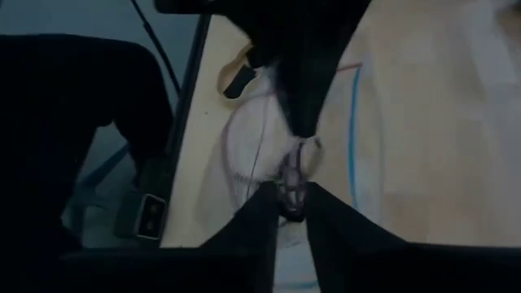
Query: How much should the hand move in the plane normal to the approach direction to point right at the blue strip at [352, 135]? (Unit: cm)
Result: right: 9.8, then down: 4.4
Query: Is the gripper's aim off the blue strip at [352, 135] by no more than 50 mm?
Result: no
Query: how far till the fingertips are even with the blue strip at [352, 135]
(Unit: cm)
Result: 21.3
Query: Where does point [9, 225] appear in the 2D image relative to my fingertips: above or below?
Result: below
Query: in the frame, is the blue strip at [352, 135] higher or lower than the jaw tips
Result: higher
